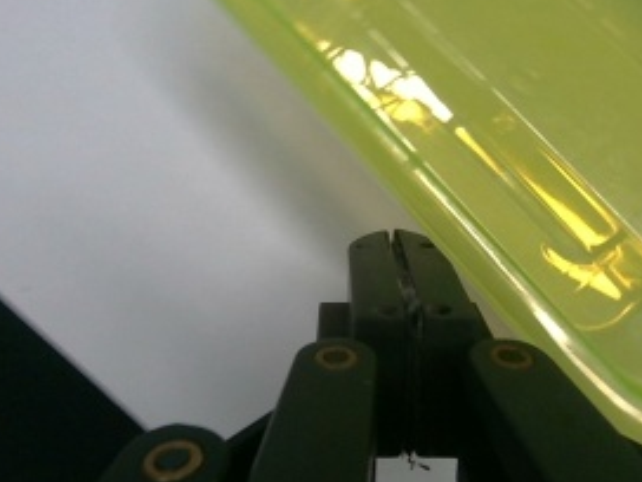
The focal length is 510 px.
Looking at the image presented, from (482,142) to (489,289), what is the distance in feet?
0.150

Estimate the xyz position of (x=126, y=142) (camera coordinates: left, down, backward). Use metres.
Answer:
(0.059, -0.030, -0.159)

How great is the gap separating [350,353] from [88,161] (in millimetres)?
120

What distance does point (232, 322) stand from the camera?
15.1cm

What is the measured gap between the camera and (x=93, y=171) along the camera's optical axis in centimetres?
15.9

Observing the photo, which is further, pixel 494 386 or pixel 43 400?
pixel 43 400

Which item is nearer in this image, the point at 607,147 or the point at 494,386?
the point at 494,386

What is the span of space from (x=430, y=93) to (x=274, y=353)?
0.093 meters

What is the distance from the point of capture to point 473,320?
3.10 inches

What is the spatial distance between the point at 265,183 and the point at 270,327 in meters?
0.043

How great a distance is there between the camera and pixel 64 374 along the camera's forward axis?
6.41 inches

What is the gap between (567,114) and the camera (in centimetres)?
15.5

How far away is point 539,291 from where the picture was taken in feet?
0.508

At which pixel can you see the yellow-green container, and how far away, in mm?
(607, 140), 153 mm

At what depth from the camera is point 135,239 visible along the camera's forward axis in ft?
0.509

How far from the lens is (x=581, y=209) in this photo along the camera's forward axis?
154mm

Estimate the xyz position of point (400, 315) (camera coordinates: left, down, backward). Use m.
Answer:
(-0.013, 0.012, -0.081)
